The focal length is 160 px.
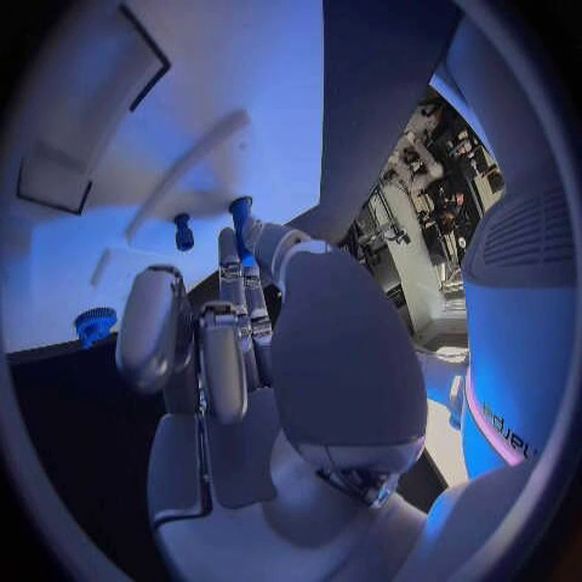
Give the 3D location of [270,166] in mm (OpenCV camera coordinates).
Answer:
(-13, -78, 113)

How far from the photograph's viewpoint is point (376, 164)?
185 millimetres

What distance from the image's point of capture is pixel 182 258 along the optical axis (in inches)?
6.00

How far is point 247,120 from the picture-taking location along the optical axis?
0.071 m

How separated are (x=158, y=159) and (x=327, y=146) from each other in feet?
0.438

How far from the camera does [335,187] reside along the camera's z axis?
8.04 inches

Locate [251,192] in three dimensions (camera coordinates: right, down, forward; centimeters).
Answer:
(-3.0, -6.7, 12.7)

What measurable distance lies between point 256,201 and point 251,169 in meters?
0.039

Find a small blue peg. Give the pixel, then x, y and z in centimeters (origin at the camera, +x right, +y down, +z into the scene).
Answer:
(238, 224), at (-3.8, -4.1, 12.0)

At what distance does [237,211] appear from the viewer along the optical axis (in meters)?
0.120

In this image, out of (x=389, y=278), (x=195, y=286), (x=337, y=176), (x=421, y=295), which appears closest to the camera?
(x=337, y=176)

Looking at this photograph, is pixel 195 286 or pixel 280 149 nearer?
pixel 280 149

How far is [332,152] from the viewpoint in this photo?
0.135 m

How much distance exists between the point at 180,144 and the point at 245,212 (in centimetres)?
6.4

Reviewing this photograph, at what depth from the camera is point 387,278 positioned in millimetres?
1416

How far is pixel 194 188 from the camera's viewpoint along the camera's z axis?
0.089m

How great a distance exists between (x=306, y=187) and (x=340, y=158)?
46mm
